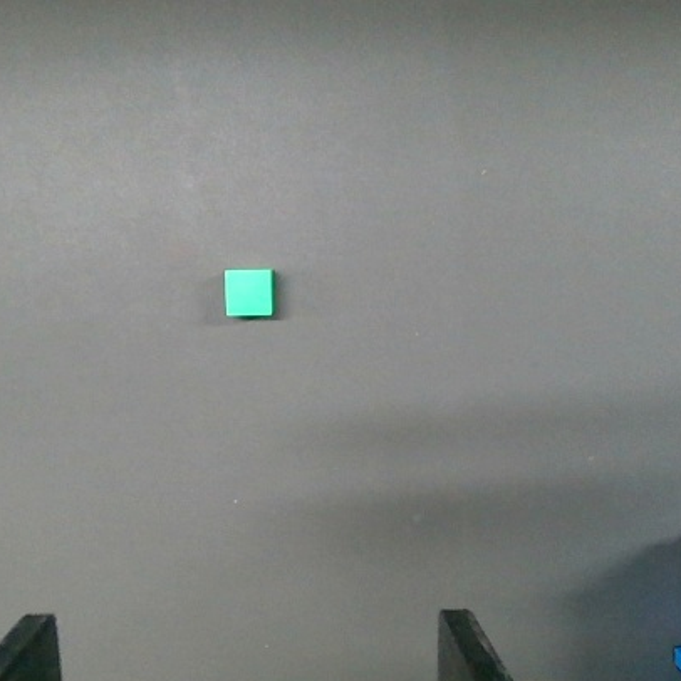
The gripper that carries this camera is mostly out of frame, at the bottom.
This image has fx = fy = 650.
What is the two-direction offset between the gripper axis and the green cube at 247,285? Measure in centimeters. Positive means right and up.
[-2.5, 12.8]
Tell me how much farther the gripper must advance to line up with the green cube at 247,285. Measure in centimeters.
35.8
